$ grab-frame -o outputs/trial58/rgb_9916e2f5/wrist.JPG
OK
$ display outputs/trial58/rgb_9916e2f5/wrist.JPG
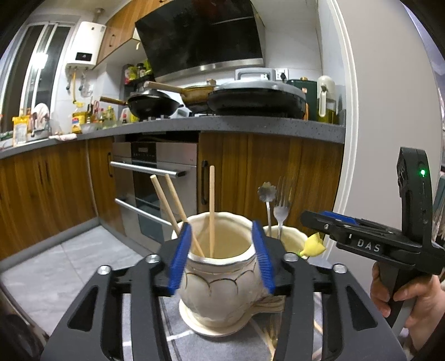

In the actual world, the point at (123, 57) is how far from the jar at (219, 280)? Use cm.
roughly 182.8 cm
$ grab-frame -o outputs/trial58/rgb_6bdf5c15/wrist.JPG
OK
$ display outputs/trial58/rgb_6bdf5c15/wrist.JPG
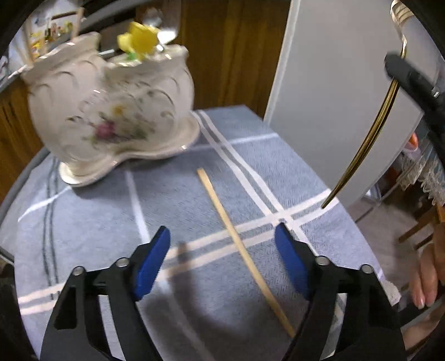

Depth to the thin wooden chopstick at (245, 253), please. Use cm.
roughly 13.6 cm
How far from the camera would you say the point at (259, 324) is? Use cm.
roughly 9.8 cm
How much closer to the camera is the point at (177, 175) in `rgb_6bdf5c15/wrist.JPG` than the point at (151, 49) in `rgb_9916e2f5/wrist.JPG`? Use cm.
75.0 cm
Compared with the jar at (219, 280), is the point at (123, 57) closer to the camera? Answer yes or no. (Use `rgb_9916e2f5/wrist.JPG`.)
no
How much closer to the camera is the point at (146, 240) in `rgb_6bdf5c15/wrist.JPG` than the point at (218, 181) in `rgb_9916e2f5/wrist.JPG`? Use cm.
41.9 cm
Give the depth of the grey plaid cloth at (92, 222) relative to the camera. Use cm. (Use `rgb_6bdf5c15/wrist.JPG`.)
roughly 13.4 cm
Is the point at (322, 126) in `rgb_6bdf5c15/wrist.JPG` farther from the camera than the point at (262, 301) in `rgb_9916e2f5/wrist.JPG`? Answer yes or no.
yes
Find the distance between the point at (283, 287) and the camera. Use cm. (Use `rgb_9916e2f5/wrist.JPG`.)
roughly 6.2 cm
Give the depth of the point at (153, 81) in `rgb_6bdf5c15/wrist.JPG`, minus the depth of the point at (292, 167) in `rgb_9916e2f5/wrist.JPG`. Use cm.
-32.6 cm
